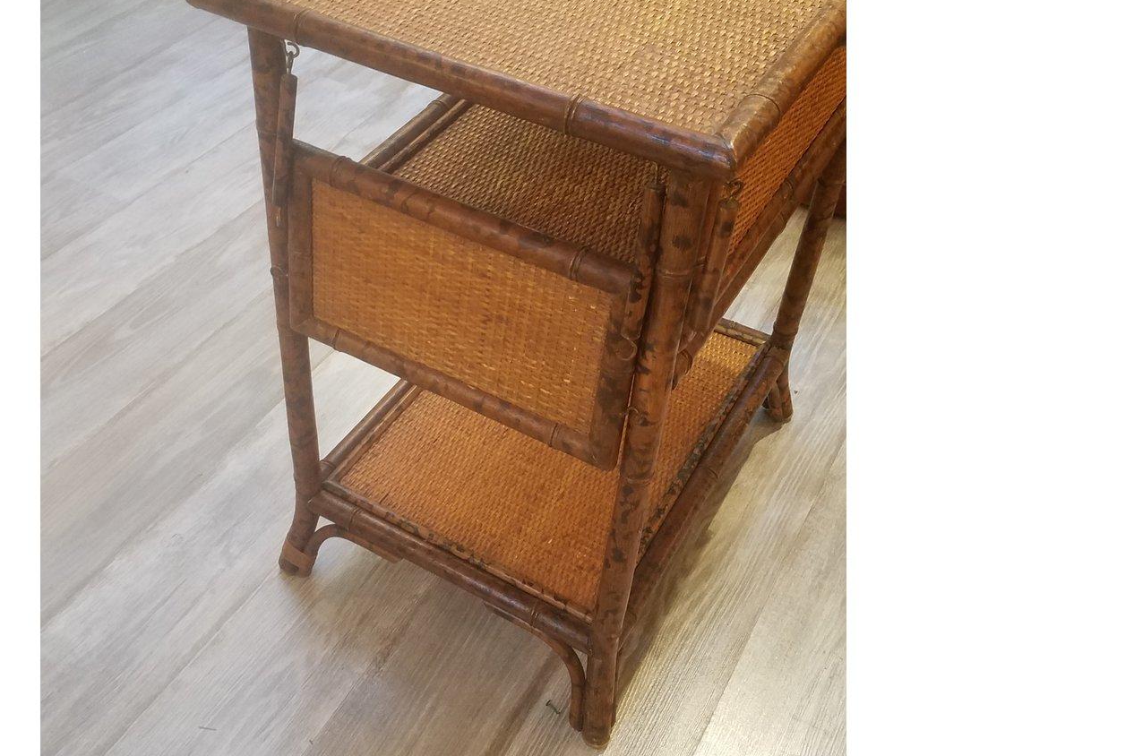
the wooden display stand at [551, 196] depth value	146.8 cm
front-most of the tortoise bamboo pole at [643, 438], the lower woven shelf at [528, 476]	the tortoise bamboo pole
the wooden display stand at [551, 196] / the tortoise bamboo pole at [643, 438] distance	27.2 cm
